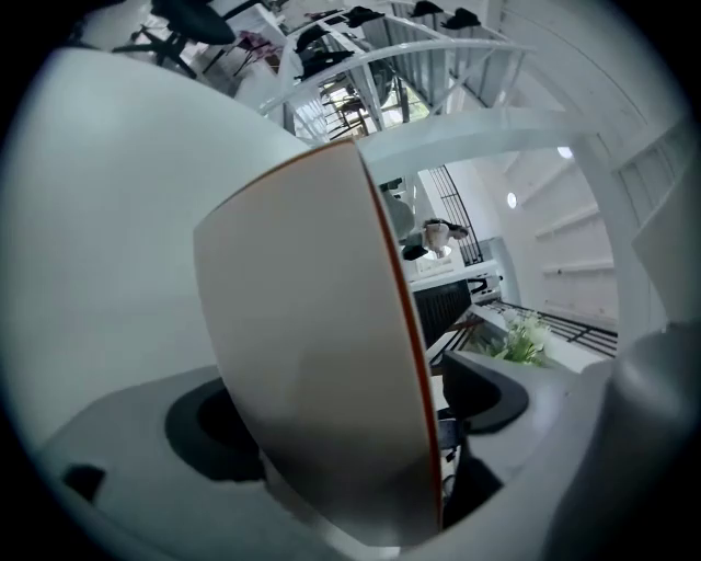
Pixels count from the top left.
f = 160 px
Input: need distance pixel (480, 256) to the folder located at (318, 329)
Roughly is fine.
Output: about 7.57 meters
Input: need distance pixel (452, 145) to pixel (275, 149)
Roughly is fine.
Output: about 1.05 meters
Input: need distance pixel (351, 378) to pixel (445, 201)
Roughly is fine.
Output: about 7.31 meters
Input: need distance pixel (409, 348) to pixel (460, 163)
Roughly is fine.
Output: about 8.19 meters
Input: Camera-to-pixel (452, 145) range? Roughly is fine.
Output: about 0.71 meters
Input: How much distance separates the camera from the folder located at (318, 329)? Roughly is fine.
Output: about 0.07 meters
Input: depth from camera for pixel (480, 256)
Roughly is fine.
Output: about 5.65 meters
